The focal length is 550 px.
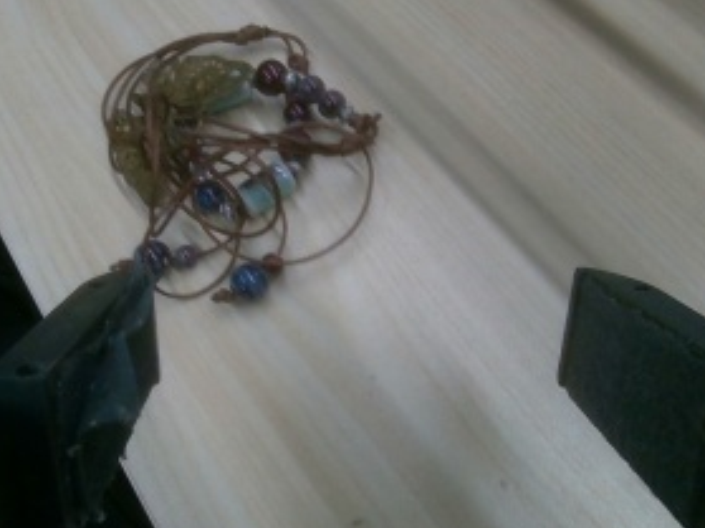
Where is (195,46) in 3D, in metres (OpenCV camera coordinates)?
(-0.050, -0.069, 0.169)

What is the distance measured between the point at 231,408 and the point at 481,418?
0.196ft

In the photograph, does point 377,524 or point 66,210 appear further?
point 66,210

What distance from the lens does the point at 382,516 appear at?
124 millimetres

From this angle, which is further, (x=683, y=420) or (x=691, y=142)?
(x=691, y=142)

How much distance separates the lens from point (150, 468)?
12.5cm

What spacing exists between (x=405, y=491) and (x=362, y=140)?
92mm

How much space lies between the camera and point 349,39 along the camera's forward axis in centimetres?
17.3

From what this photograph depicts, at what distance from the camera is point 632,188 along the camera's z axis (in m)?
0.157

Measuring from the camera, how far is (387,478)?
0.127 meters

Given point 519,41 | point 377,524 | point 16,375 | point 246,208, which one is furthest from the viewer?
point 519,41

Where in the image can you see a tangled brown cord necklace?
(231, 155)

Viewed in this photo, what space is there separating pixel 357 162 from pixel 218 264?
0.159 ft

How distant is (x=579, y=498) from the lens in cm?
12.8

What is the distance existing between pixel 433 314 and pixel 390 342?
0.044 ft

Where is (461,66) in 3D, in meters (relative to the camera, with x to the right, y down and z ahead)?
(0.033, -0.060, 0.170)

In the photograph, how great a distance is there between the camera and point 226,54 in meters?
0.170

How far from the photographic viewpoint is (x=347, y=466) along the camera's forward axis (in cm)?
12.8
